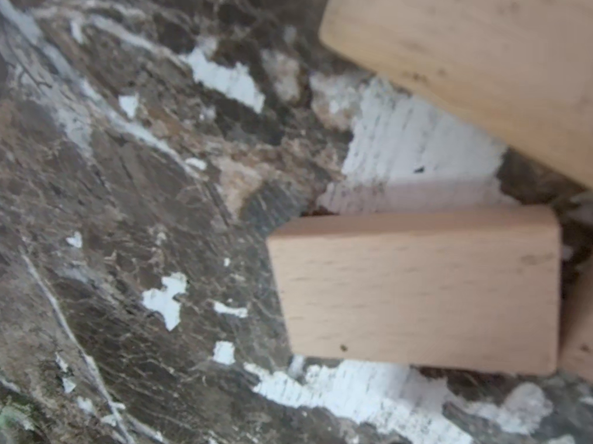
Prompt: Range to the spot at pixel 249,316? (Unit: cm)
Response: Around 12 cm.

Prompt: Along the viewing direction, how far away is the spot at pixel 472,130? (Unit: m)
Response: Around 0.08 m.

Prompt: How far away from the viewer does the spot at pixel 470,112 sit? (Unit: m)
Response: Around 0.06 m.

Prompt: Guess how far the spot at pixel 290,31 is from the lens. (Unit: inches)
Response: Around 4 in.

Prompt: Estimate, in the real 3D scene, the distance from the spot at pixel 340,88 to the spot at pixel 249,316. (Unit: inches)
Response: Around 3 in.

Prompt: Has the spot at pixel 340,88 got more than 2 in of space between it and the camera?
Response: Yep.

